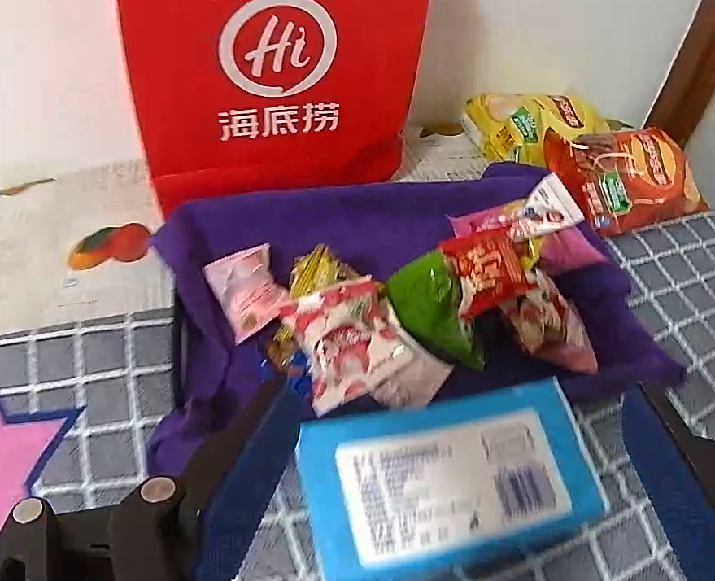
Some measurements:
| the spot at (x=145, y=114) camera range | 33 centimetres |
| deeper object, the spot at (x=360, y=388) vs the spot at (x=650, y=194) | the spot at (x=650, y=194) |
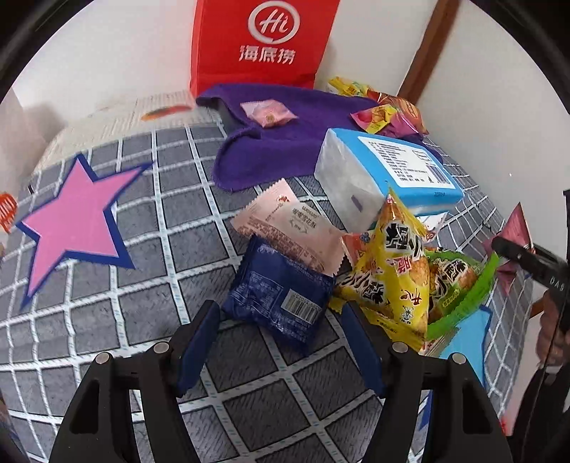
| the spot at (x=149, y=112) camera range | 25 centimetres |
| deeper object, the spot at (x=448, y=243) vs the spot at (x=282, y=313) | the spot at (x=448, y=243) |
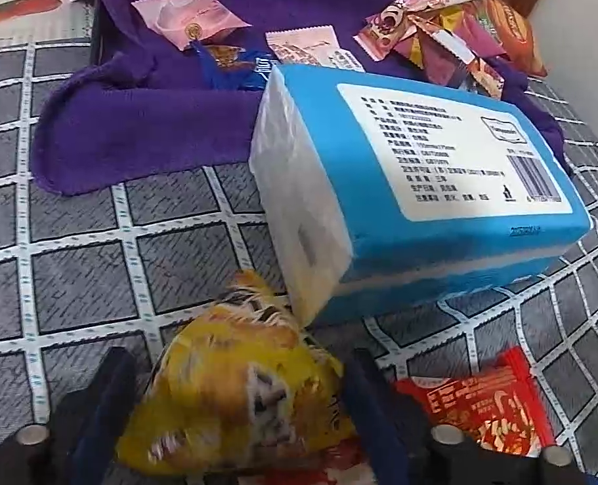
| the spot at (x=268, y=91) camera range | 15 centimetres |
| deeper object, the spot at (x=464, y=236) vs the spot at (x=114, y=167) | the spot at (x=114, y=167) |
